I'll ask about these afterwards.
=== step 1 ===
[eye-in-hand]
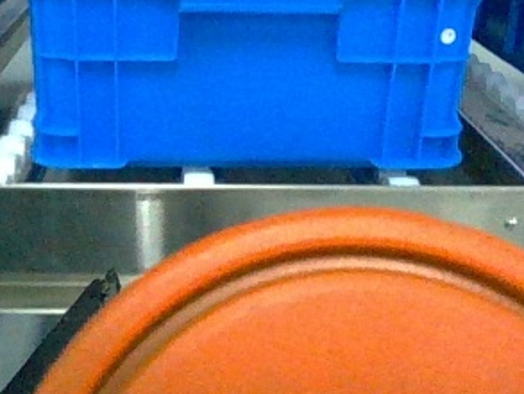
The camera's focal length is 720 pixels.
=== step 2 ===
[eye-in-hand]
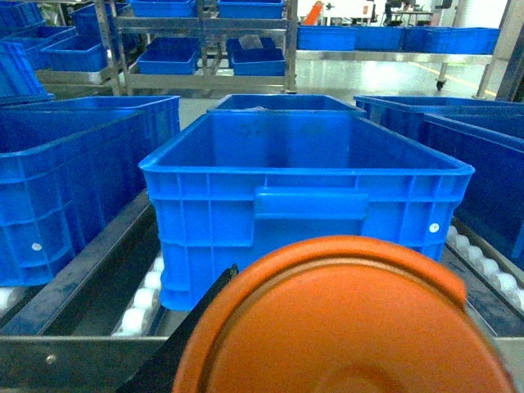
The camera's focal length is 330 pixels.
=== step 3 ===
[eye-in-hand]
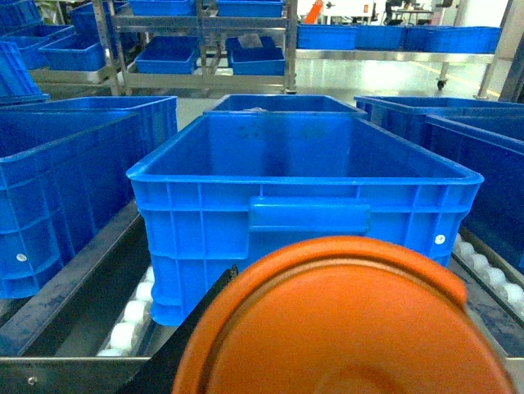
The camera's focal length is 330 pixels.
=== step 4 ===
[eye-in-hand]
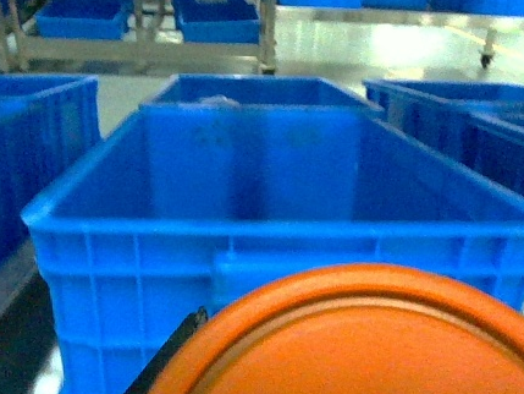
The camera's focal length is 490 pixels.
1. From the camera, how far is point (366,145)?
67.2cm
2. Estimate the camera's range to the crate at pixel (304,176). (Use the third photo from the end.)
29.8cm
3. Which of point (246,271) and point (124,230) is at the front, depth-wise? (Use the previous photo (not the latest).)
Point (246,271)
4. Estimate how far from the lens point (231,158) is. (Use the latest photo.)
68.0cm
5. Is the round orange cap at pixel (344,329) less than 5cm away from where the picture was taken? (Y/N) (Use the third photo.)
N
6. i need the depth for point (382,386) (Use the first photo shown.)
8.2cm
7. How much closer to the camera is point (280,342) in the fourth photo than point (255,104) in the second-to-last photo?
101.3cm
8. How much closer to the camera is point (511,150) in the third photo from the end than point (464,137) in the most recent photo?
26.5cm
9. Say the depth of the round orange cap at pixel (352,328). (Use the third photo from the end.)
7.9cm
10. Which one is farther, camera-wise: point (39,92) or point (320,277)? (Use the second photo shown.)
Point (39,92)
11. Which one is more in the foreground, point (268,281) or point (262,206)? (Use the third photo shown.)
Point (268,281)
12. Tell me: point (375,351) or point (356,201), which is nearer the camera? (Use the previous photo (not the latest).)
Point (375,351)
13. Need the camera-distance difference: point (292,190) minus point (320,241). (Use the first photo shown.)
37.3cm
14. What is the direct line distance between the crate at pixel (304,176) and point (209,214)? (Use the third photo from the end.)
9.7cm
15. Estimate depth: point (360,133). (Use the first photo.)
52.0cm
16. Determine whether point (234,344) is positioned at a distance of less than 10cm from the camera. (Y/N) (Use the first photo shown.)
Y
